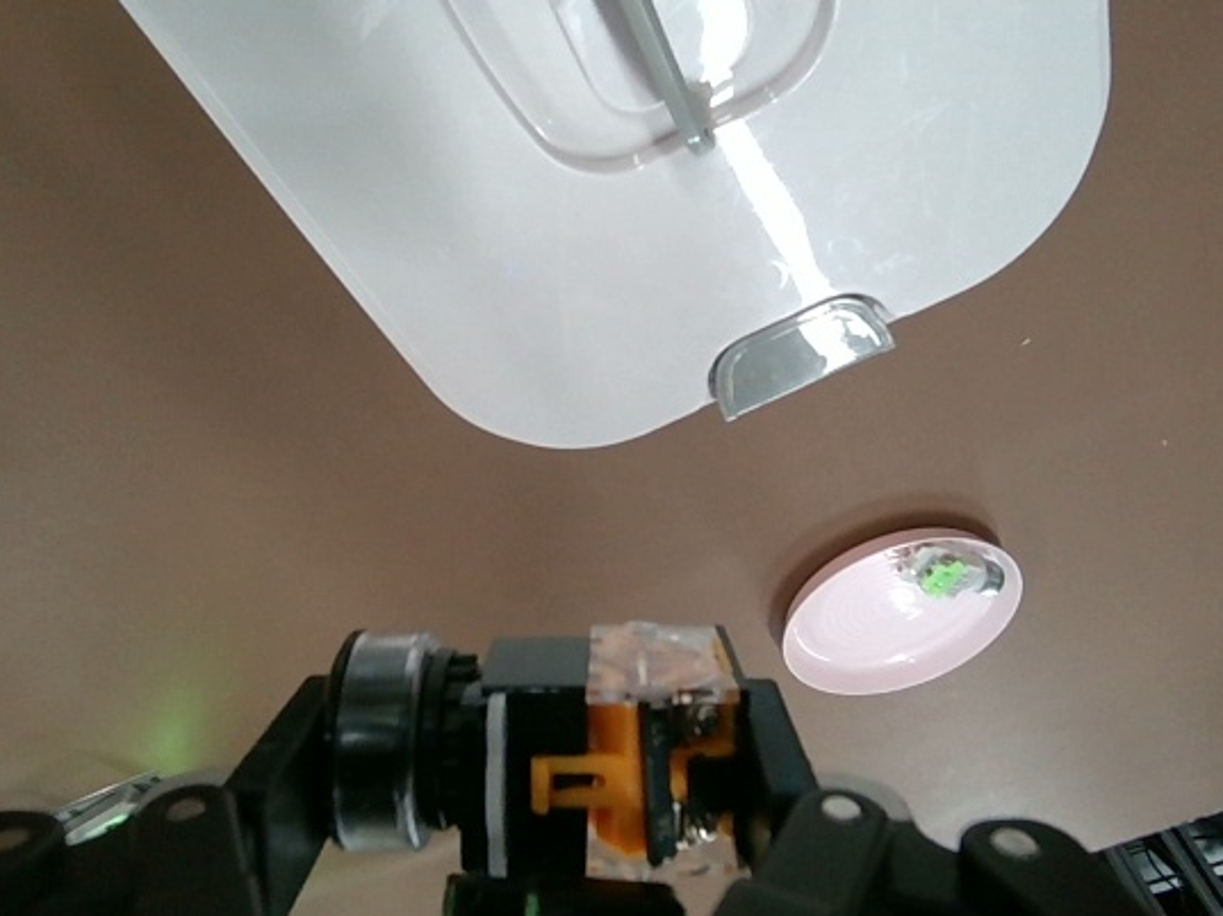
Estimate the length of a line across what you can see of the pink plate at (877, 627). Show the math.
Physical span ≈ 18.0 cm
Edge pixels: (789, 666), (1009, 556)
Apparent span = √((1009 − 789)² + (666 − 556)²) = 246 px
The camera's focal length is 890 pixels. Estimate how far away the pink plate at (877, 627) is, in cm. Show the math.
Distance from the camera = focal length × physical span ÷ apparent span = 890 × 18.0 ÷ 246 = 65.1 cm
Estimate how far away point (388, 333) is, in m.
0.283
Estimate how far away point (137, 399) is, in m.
0.462
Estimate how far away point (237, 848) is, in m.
0.103
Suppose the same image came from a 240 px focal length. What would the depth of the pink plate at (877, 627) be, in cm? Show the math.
Distance from the camera = focal length × physical span ÷ apparent span = 240 × 18.0 ÷ 246 = 17.6 cm
